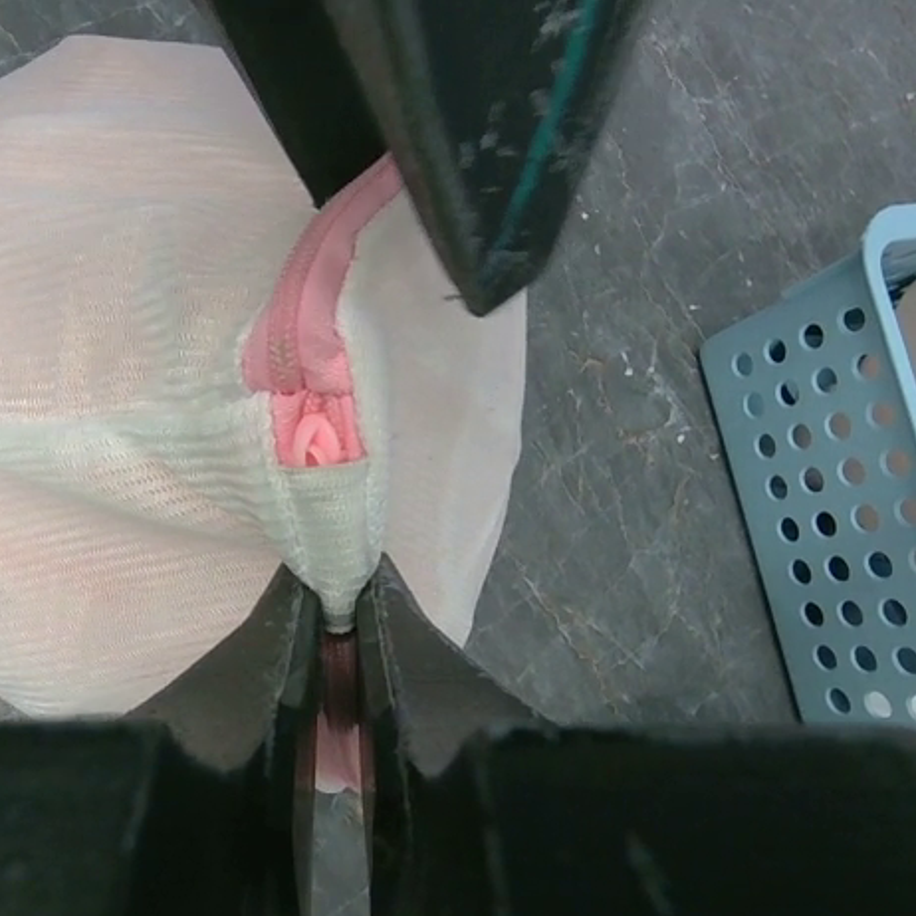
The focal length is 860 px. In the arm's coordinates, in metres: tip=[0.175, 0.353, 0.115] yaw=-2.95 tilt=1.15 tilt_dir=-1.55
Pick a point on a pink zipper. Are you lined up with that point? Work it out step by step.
Pink zipper: at (298, 367)
Going straight down, the gripper lands at: (217, 608)
Error right in the picture ≈ -0.018 m (measured in the arm's xy plane; from this camera angle, the point appears right of the landing spot)
Error up in the picture ≈ 0.024 m
Picture right, in the arm's axes = (cos(yaw), sin(yaw)) = (cos(-2.95), sin(-2.95)) = (-0.982, -0.190)
Picture up, in the arm's axes = (-sin(yaw), cos(yaw)) = (0.190, -0.982)
Move = error right · picture right + error up · picture up = -0.018 · (-0.982, -0.190) + 0.024 · (0.190, -0.982) = (0.022, -0.020) m
New position = tip + move = (0.175, 0.353) + (0.022, -0.020) = (0.197, 0.333) m
Distance to move = √(0.022² + (-0.020)²) = 0.030 m
Lined up (within 0.02 m)? 0.030 ≥ 0.02, so no
